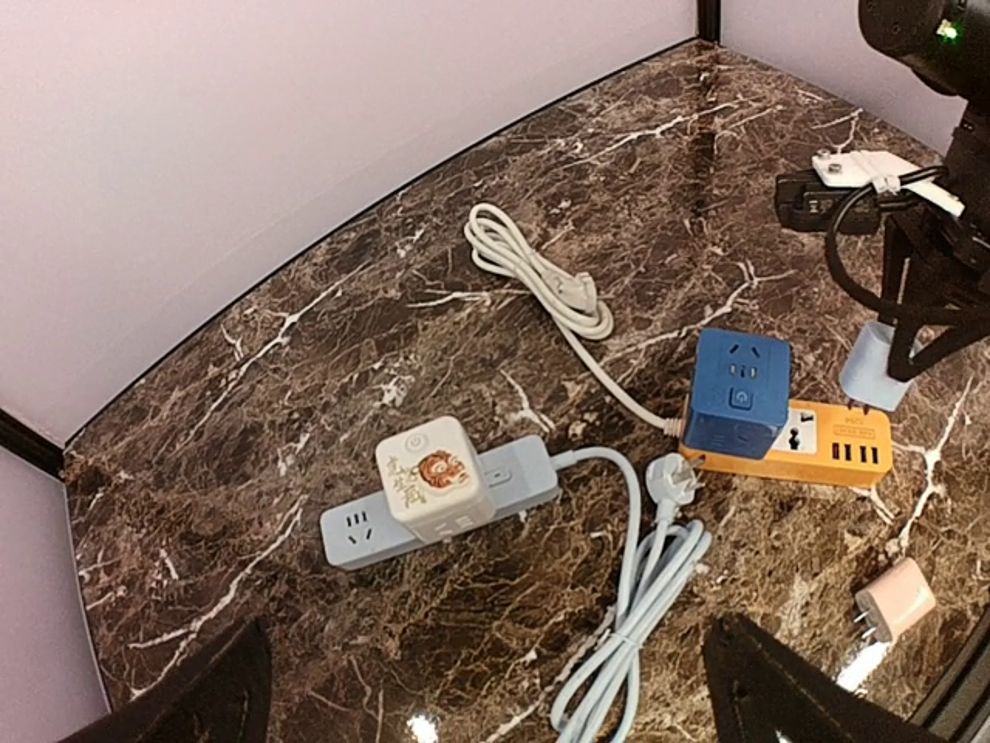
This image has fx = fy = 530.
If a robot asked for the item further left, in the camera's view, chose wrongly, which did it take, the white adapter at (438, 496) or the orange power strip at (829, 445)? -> the orange power strip
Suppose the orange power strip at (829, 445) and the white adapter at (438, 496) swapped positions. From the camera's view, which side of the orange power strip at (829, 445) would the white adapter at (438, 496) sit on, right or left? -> right
